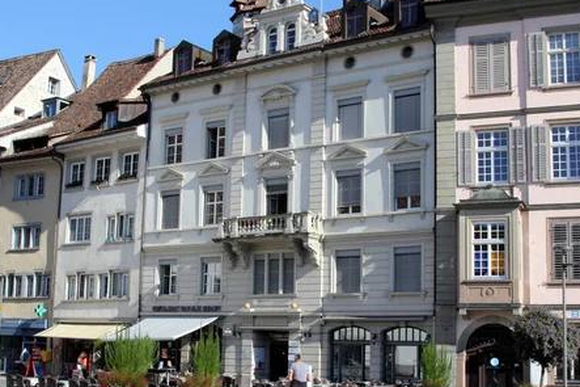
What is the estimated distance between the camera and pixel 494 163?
1352 inches

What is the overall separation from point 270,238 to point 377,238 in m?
4.63

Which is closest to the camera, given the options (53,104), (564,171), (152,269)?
(564,171)

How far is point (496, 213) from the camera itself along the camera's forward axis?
32.8 meters

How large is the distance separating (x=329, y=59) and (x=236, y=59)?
565cm

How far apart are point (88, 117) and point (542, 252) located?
26.8 metres

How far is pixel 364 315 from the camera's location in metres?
36.1

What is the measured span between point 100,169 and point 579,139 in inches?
940

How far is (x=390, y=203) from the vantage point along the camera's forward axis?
36.3 metres

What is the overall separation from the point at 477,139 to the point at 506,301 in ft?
20.6

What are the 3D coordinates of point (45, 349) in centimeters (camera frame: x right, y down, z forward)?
(-1264, 805, 4639)

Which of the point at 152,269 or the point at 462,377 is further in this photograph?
the point at 152,269

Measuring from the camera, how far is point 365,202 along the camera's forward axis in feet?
121

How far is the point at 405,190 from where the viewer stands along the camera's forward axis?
36123 mm

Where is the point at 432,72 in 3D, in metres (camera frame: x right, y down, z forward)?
(5.60, -4.73, 35.88)

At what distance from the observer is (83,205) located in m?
46.1

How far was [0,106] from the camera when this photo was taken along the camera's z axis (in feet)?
175

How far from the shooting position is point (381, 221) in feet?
119

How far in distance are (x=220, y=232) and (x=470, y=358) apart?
12151 millimetres

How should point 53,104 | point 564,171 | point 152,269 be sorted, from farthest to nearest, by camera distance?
point 53,104 > point 152,269 > point 564,171

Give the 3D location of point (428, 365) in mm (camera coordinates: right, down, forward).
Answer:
(4568, 5651, 30027)

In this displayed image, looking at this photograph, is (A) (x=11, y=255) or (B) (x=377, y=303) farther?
(A) (x=11, y=255)

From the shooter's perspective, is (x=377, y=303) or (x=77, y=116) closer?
(x=377, y=303)
